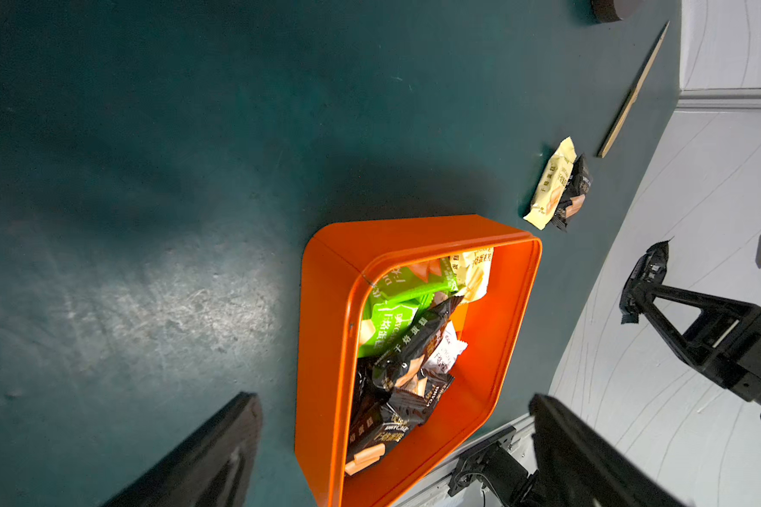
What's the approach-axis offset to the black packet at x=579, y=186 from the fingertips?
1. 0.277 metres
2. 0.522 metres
1
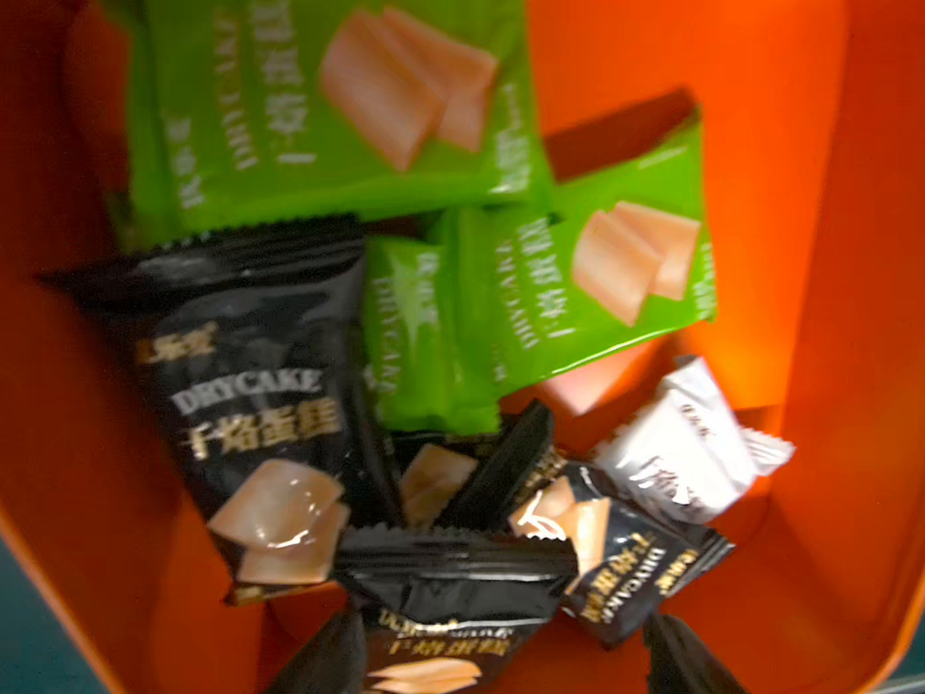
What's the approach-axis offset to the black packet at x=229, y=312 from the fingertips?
0.019 metres
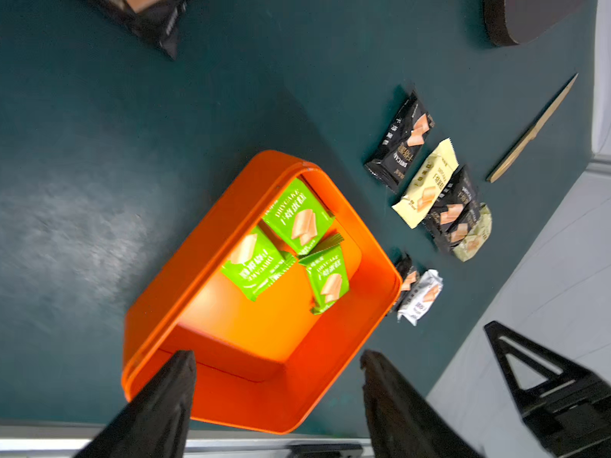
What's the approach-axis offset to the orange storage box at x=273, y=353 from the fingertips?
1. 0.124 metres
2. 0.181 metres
1
